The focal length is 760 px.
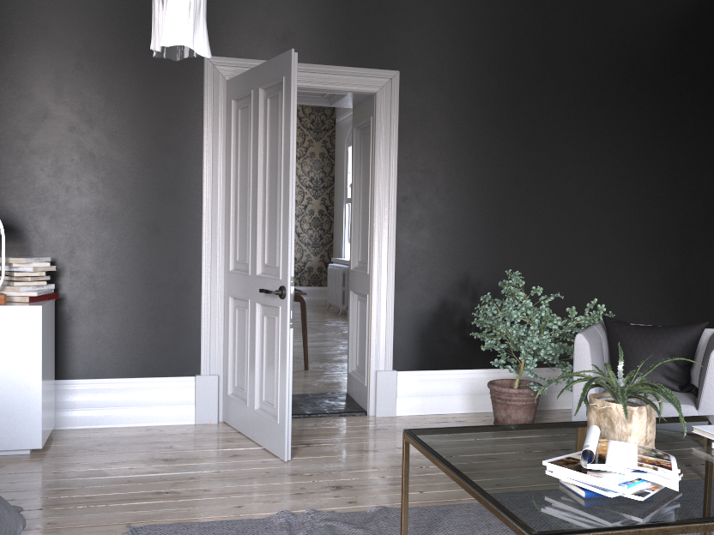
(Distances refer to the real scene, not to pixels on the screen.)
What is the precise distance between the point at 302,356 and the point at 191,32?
20.7ft

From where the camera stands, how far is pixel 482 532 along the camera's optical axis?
341 cm

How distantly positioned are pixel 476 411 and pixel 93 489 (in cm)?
295

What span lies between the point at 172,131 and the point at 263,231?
106cm

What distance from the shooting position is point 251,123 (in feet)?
16.1

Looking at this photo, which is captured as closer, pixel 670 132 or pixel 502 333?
pixel 502 333

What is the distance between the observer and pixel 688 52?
6.15 metres

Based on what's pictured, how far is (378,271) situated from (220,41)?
1949 mm

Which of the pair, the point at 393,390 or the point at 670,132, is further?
the point at 670,132

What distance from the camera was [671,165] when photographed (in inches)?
242

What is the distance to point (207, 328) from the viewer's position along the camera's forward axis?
5.27 metres

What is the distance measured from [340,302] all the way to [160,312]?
24.5ft

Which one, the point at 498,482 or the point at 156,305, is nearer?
the point at 498,482

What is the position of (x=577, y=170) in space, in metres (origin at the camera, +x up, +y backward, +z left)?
(0.76, -5.95, -1.73)

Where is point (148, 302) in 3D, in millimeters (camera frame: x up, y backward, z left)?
(-237, -5186, 1424)

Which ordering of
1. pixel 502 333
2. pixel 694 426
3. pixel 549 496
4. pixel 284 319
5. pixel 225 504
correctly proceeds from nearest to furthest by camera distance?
pixel 549 496 → pixel 694 426 → pixel 225 504 → pixel 284 319 → pixel 502 333

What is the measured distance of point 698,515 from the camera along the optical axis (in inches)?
83.4

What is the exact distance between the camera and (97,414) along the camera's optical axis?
510 cm

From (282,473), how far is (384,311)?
1.72m

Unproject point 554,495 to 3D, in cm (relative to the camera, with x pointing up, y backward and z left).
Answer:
(-68, -227, -59)

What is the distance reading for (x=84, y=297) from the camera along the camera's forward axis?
508cm

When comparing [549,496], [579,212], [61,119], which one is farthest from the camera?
[579,212]

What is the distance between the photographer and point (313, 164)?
14593 mm
